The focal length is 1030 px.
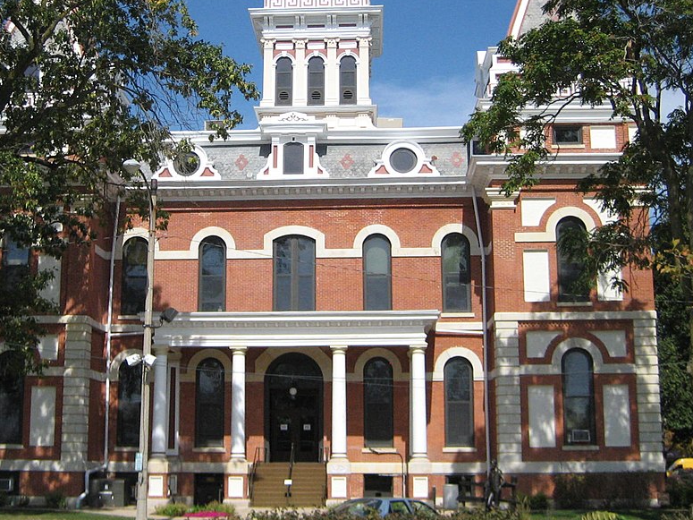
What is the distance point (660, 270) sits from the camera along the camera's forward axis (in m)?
17.7

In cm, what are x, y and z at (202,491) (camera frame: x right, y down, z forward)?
(-465, 746, 3326)

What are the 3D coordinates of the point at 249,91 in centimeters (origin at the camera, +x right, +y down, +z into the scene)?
(-245, -423, 2564)

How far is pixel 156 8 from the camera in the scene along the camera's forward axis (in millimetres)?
24406

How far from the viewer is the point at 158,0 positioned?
24264 mm

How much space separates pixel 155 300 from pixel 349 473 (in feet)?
28.1

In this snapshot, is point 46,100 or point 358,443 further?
point 358,443

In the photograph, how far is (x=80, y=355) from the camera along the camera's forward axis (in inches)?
1274

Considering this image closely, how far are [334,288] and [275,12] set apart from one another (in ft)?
65.9

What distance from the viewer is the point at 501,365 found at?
31680 millimetres

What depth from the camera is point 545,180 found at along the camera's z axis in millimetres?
32467

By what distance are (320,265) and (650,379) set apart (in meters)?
10.9

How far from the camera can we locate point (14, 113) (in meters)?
26.1

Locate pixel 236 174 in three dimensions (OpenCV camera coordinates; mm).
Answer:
(-3815, -2978, 35414)

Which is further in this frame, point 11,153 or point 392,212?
point 392,212

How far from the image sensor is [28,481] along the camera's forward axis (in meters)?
31.7

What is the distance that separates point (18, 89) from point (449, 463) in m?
17.4

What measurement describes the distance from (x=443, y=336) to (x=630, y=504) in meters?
7.41

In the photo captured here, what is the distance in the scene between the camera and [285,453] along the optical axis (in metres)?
34.0

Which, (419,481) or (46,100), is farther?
(419,481)

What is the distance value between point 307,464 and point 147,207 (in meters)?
10.1
